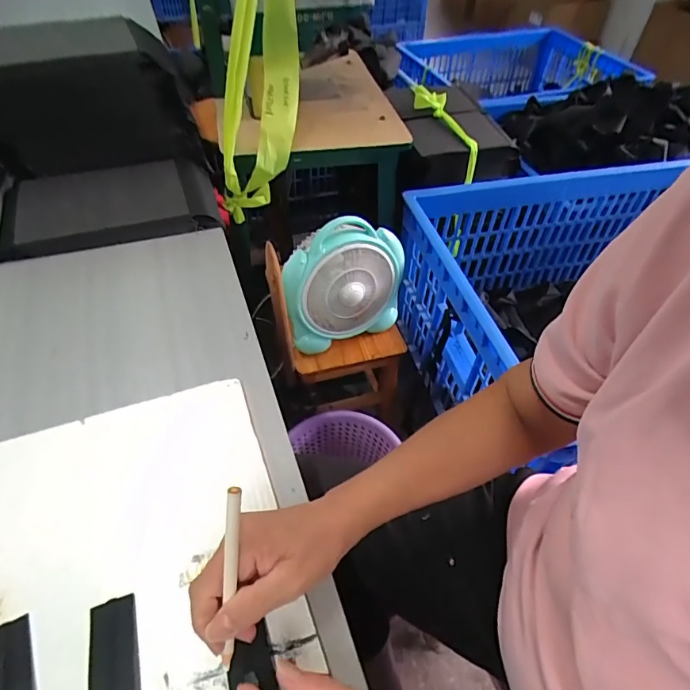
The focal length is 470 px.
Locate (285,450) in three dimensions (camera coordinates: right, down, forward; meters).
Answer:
(-0.056, 0.100, 0.442)

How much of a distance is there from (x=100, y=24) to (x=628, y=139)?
1242 millimetres

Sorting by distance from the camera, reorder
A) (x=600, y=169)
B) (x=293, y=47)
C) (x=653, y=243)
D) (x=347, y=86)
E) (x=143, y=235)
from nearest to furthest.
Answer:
1. (x=653, y=243)
2. (x=143, y=235)
3. (x=293, y=47)
4. (x=347, y=86)
5. (x=600, y=169)

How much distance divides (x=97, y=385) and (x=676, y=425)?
19.56 inches

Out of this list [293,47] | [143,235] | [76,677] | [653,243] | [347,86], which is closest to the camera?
[653,243]

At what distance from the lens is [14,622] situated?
34.0 cm

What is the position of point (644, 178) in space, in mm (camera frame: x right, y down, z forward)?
(731, -406, 1148)

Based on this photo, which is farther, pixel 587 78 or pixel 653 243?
pixel 587 78

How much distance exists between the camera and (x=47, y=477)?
40.9 centimetres

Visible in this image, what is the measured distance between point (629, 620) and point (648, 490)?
65 millimetres

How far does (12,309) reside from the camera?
21.46 inches

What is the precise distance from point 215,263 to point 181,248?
0.05 metres

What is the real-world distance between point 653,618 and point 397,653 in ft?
2.99

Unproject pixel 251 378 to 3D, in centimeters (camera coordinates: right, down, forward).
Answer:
(-9.8, 3.5, 49.3)

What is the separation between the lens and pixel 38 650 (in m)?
0.33

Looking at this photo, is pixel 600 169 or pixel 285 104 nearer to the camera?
pixel 285 104

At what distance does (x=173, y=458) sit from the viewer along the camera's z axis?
42.0cm

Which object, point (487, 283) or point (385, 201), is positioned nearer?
point (385, 201)

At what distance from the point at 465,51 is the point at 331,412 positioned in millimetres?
1927

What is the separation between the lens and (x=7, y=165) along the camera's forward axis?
66.5 centimetres

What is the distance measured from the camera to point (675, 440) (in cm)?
21.9

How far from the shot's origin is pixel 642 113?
48.82 inches

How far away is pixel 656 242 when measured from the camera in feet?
0.78
